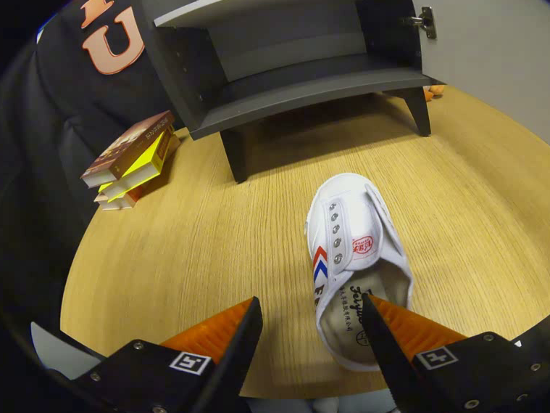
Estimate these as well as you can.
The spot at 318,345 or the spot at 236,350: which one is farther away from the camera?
The spot at 318,345 is farther.
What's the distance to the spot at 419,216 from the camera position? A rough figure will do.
The spot at 419,216 sits about 244 mm away.
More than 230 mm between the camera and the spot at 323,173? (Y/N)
Y.
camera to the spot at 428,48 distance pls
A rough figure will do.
About 202 mm from the camera.
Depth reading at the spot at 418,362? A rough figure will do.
Looks like 57 mm.
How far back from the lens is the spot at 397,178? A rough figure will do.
I'd say 296 mm.
